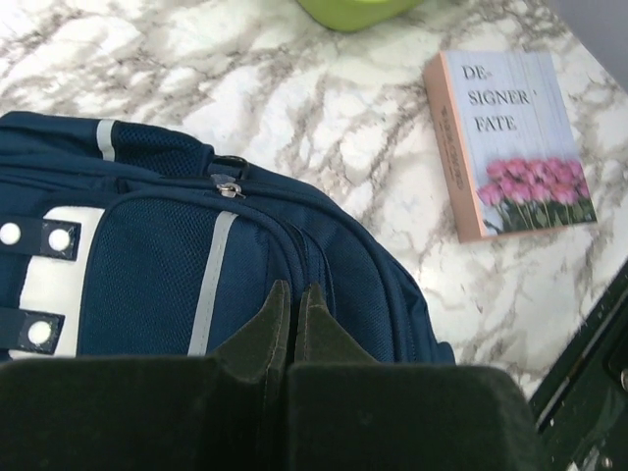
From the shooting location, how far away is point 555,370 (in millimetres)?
438

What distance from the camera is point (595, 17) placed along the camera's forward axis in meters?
0.55

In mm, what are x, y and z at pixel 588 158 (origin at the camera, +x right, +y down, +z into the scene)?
(367, -110, 513)

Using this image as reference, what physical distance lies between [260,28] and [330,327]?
43.6 cm

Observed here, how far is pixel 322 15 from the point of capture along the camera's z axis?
0.43m

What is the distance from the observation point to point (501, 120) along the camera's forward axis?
435 millimetres

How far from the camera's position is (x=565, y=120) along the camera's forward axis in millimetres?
457

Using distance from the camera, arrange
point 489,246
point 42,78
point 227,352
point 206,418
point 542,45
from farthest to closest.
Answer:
point 542,45
point 489,246
point 42,78
point 227,352
point 206,418

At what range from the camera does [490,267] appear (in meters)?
0.44

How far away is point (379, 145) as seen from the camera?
17.41 inches

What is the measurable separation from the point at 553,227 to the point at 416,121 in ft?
0.64

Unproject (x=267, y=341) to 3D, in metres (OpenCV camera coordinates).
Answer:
(-0.011, 0.023, 0.087)

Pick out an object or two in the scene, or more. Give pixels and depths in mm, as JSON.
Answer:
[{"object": "book", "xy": [515, 137], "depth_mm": 434}]

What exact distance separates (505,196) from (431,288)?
5.07 inches

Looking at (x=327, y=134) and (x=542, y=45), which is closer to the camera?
(x=327, y=134)

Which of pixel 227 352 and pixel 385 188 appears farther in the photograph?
pixel 385 188

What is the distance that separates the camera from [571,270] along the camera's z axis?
0.47 m

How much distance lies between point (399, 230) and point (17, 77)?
41.2 centimetres
